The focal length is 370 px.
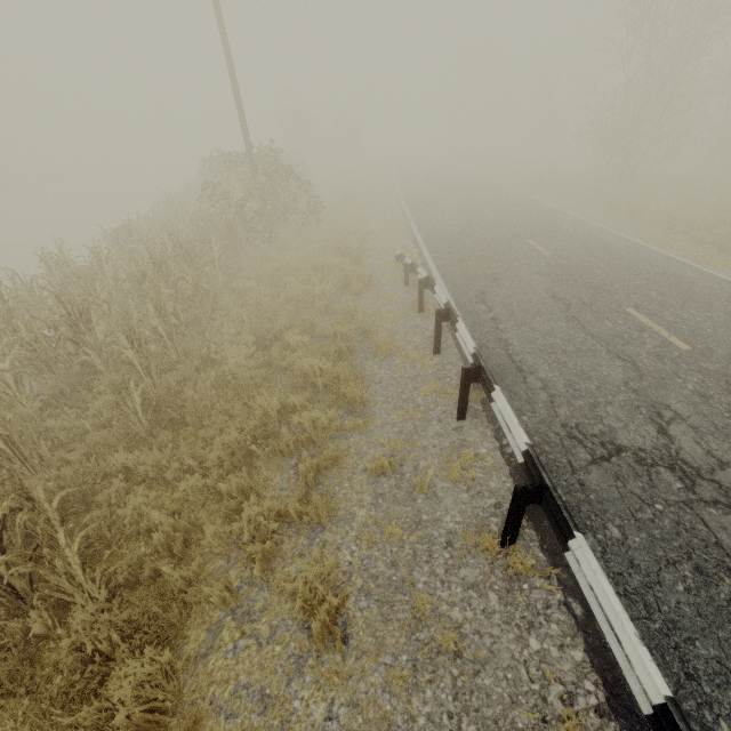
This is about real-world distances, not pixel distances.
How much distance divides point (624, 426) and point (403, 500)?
325 cm

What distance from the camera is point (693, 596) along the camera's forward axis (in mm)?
3260

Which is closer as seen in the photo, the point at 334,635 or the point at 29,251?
the point at 334,635

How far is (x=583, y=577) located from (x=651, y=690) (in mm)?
772

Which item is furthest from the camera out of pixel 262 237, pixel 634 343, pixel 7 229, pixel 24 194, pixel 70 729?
pixel 24 194

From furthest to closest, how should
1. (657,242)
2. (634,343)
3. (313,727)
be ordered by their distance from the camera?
(657,242), (634,343), (313,727)

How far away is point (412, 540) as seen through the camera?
406 centimetres

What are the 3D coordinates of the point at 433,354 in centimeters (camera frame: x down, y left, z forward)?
(-22, -136, 730)

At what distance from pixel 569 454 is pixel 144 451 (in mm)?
5863

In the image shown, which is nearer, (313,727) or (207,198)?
(313,727)

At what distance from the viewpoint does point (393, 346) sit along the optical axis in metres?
7.68

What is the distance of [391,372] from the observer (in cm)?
686

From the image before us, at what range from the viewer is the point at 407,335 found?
8070 millimetres

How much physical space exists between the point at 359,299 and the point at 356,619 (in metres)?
7.68

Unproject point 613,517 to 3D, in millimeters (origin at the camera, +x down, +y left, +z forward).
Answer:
(1649, -2687, 3953)

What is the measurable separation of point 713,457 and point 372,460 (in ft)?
13.8

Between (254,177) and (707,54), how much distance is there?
81.7 ft

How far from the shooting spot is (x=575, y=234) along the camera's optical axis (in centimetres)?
1331

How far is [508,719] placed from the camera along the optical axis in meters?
2.81

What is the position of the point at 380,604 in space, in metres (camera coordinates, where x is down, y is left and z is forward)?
(2.31, -0.15, 3.53)

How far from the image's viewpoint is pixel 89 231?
2164cm

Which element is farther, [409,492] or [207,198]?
[207,198]
